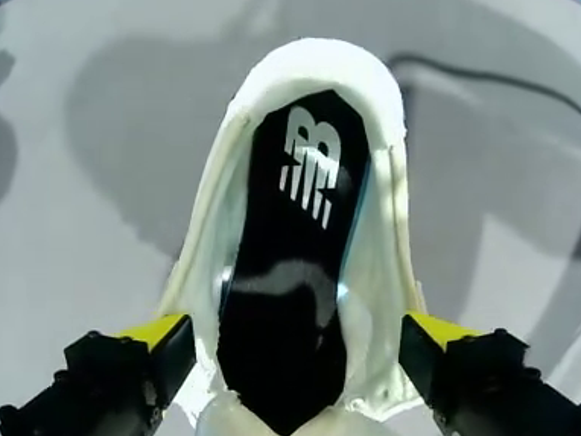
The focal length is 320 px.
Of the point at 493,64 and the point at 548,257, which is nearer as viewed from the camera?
the point at 493,64

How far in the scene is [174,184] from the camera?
19.5cm

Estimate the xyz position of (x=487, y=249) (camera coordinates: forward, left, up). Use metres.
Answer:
(0.224, -0.157, -0.027)

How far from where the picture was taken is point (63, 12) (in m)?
0.166

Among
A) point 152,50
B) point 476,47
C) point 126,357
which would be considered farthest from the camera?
point 476,47

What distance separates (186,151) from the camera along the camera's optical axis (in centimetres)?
19.3

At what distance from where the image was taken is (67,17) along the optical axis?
16.8cm

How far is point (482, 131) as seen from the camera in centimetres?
21.1

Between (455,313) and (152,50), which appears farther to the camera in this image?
(455,313)

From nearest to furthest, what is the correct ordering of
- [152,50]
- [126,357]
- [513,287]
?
[126,357]
[152,50]
[513,287]

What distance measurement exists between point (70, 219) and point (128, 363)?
171mm

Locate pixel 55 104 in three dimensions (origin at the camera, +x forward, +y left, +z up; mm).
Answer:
(177, 171, 80)

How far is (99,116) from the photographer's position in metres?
0.183

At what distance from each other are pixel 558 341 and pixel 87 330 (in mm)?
465

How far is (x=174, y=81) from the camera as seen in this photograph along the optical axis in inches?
7.32

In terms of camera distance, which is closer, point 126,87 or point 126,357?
point 126,357

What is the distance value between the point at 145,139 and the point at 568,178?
1.202ft

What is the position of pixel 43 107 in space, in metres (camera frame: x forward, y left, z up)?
(0.176, 0.183, 0.079)

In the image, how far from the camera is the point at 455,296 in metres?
0.225

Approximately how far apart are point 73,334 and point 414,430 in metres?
0.308

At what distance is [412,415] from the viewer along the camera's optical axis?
9.33 inches

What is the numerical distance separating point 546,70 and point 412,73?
0.533 ft
